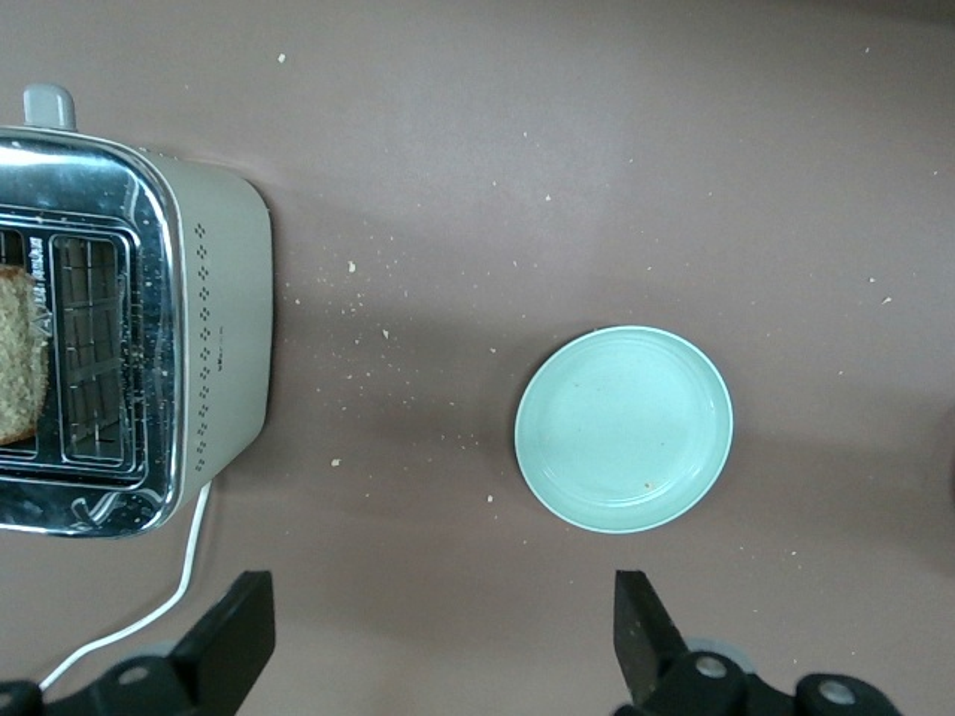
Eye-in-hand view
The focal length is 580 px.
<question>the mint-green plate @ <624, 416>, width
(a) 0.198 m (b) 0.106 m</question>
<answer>a</answer>
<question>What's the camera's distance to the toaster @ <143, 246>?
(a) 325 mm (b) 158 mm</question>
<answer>a</answer>
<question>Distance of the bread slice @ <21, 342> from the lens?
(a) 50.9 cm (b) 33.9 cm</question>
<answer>b</answer>
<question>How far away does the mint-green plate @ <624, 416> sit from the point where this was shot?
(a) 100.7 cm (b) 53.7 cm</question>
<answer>b</answer>
